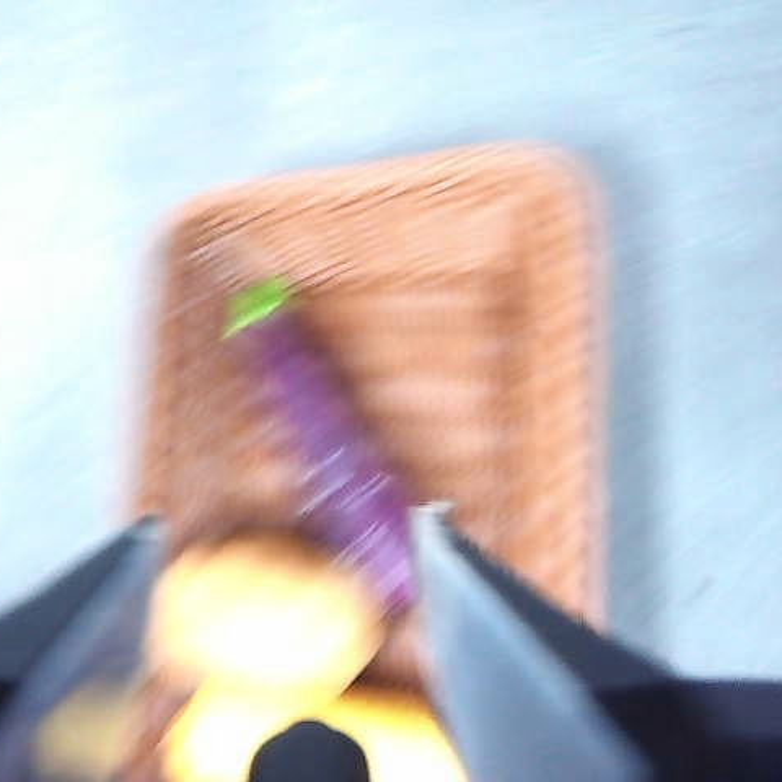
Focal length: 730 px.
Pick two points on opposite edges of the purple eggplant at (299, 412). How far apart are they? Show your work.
True size ≈ 16.2 cm
Endpoints: (231, 297), (411, 601)
Size in pixels = √((411 - 231)² + (601 - 297)²) = 353 px
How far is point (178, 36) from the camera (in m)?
0.44
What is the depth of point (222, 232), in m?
0.33
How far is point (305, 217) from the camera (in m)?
0.32
